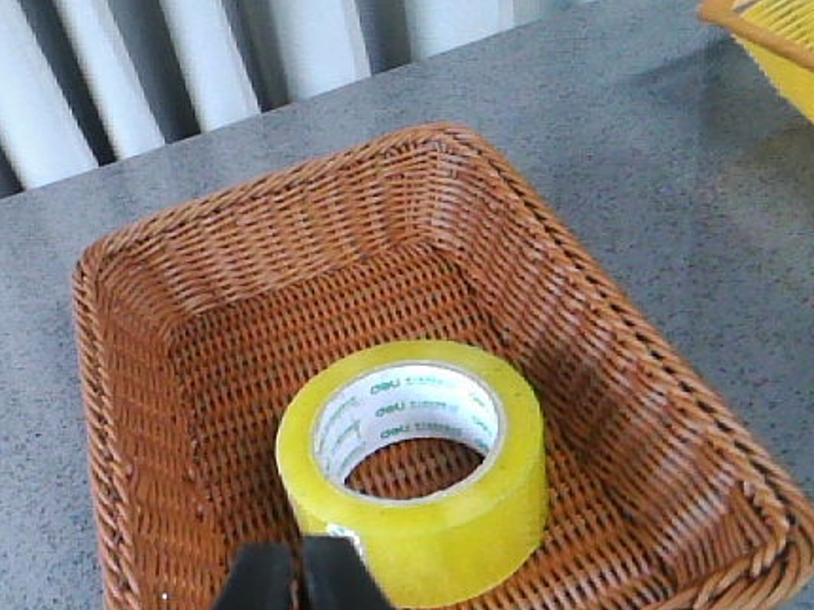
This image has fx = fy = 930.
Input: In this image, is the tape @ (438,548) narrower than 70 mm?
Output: no
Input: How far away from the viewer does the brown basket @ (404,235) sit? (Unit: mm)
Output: 545 mm
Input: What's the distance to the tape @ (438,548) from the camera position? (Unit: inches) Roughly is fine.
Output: 13 in
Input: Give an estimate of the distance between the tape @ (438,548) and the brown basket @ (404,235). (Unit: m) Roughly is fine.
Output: 0.25 m
